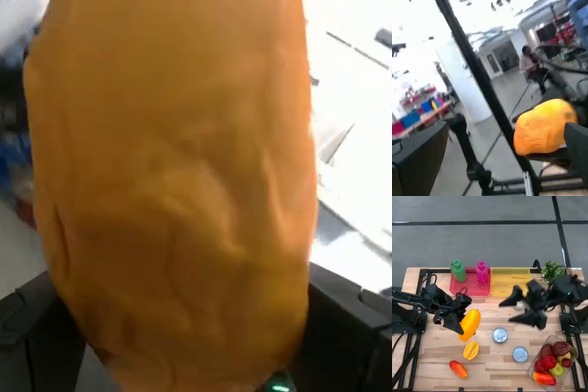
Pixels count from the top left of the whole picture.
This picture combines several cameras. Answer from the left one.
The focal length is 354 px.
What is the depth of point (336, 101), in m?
2.277
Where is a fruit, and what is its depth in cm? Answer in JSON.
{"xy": [172, 186], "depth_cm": 6.1}
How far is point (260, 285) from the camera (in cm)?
6.6
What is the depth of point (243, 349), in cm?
7.1
